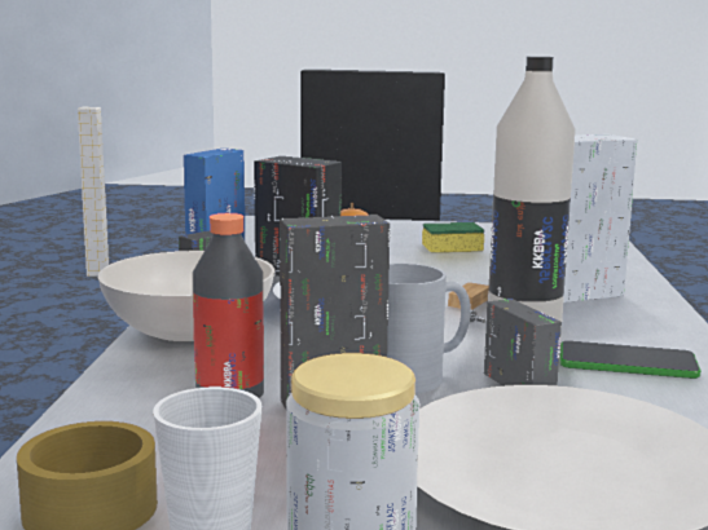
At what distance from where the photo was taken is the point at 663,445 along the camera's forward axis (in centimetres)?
76.5

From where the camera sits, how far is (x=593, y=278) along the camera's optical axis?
119.5cm

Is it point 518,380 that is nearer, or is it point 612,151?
point 518,380

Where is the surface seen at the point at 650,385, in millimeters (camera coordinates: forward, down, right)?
(916, 120, 293)

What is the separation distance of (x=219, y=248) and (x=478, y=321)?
37.6 cm

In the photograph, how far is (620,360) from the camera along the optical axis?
3.159 feet

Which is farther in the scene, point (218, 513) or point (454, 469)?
point (454, 469)

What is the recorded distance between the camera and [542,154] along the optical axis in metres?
1.008

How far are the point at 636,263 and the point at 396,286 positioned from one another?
65.4cm

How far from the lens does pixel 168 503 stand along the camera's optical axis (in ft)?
1.930

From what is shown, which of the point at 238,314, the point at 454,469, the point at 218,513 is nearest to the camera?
the point at 218,513

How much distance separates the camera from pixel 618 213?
1185 millimetres

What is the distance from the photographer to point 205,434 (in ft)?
1.830

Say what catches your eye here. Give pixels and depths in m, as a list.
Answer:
- bottle [228, 310]: 0.838 m
- box [520, 344]: 0.877 m
- phone [629, 360]: 0.963 m
- jar [352, 459]: 0.582 m

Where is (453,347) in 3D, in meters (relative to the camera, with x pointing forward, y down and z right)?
(0.941, 0.083, 0.101)

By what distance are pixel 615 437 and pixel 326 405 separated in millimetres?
323

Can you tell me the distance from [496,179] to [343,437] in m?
0.541

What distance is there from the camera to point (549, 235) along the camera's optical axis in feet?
3.391
